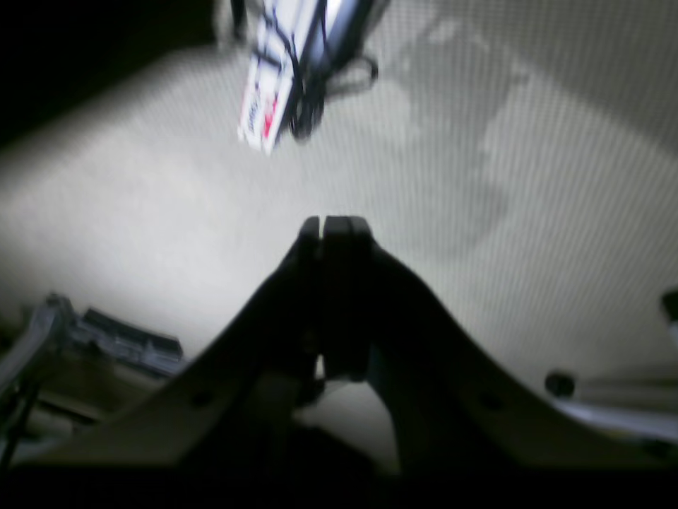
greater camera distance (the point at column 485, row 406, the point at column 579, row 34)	point at column 579, row 34
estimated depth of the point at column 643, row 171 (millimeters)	496
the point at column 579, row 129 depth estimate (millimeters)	479
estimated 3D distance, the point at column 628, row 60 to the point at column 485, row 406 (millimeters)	525
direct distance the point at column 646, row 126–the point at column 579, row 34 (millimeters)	146
